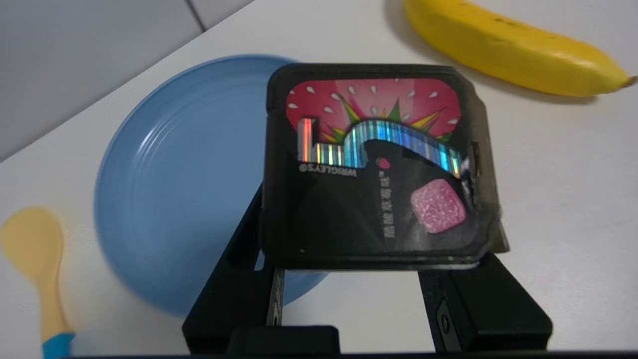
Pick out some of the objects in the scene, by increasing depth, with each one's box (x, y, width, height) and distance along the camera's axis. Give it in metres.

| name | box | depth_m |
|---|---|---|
| yellow banana | [404, 0, 234, 97] | 0.233 |
| yellow spoon | [0, 207, 74, 152] | 0.247 |
| blue plate | [94, 55, 232, 261] | 0.254 |

